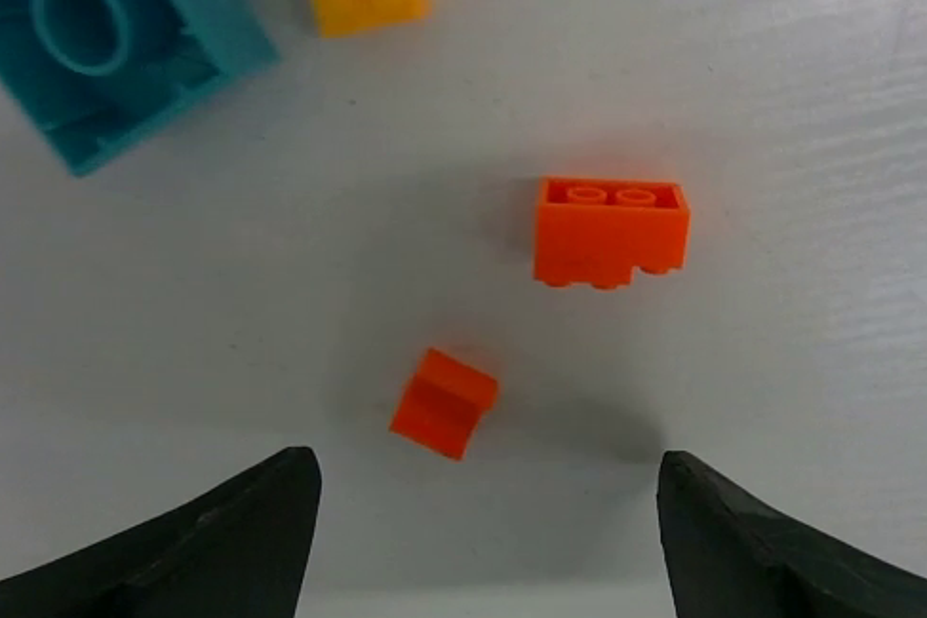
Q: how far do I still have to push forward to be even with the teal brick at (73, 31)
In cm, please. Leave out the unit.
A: 2.6
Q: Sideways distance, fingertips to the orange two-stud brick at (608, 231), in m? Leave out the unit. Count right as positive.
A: 0.021
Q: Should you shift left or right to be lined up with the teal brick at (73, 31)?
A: left
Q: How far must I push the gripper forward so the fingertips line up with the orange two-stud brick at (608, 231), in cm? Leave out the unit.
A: 1.3
